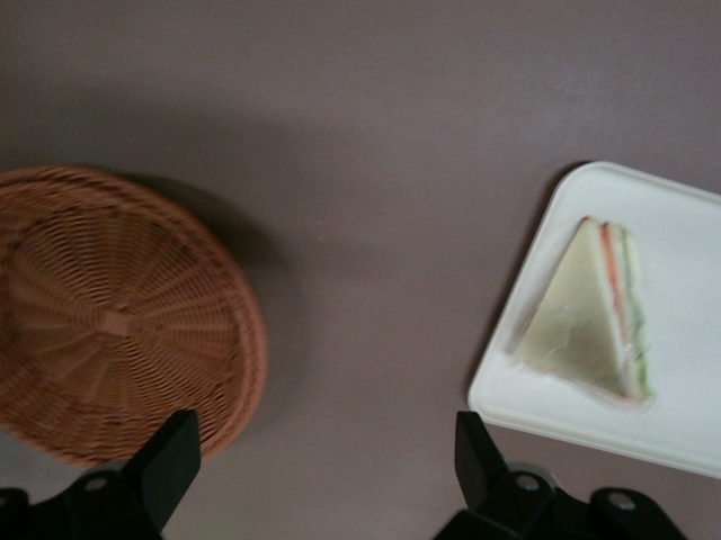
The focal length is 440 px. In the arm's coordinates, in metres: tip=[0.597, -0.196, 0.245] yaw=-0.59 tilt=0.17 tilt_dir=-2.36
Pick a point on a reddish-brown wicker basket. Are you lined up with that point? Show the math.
Reddish-brown wicker basket: pixel (114, 316)
Going straight down, the gripper lands at: (357, 246)
Gap right in the picture ≈ -0.230 m
Gap up in the picture ≈ -0.065 m
Picture right, in the arm's axes = (cos(yaw), sin(yaw)) = (cos(-0.59), sin(-0.59)) = (0.831, -0.556)
Picture up, in the arm's axes = (-sin(yaw), cos(yaw)) = (0.556, 0.831)
Move = gap right × picture right + gap up × picture up = -0.230 × (0.831, -0.556) + (-0.065) × (0.556, 0.831) = (-0.227, 0.074) m
Target = tip + move = (0.597, -0.196) + (-0.227, 0.074) = (0.370, -0.122) m
Distance to move = √((-0.227)² + 0.074²) = 0.239 m
Lined up (within 0.02 m)? 0.239 ≥ 0.02, so no
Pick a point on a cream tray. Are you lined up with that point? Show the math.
Cream tray: pixel (676, 394)
Going straight down, the gripper lands at: (357, 246)
Gap right in the picture ≈ 0.320 m
Gap up in the picture ≈ -0.156 m
Picture right, in the arm's axes = (cos(yaw), sin(yaw)) = (cos(-0.59), sin(-0.59)) = (0.831, -0.556)
Picture up, in the arm's axes = (-sin(yaw), cos(yaw)) = (0.556, 0.831)
Move = gap right × picture right + gap up × picture up = 0.320 × (0.831, -0.556) + (-0.156) × (0.556, 0.831) = (0.179, -0.308) m
Target = tip + move = (0.597, -0.196) + (0.179, -0.308) = (0.776, -0.504) m
Distance to move = √(0.179² + (-0.308)²) = 0.356 m
Lined up (within 0.02 m)? 0.356 ≥ 0.02, so no
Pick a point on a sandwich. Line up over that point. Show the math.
Sandwich: pixel (586, 321)
Going straight down, the gripper lands at: (357, 246)
Gap right in the picture ≈ 0.215 m
Gap up in the picture ≈ -0.073 m
Picture right, in the arm's axes = (cos(yaw), sin(yaw)) = (cos(-0.59), sin(-0.59)) = (0.831, -0.556)
Picture up, in the arm's axes = (-sin(yaw), cos(yaw)) = (0.556, 0.831)
Move = gap right × picture right + gap up × picture up = 0.215 × (0.831, -0.556) + (-0.073) × (0.556, 0.831) = (0.138, -0.180) m
Target = tip + move = (0.597, -0.196) + (0.138, -0.180) = (0.735, -0.376) m
Distance to move = √(0.138² + (-0.180)²) = 0.227 m
Lined up already (within 0.02 m)? 0.227 ≥ 0.02, so no
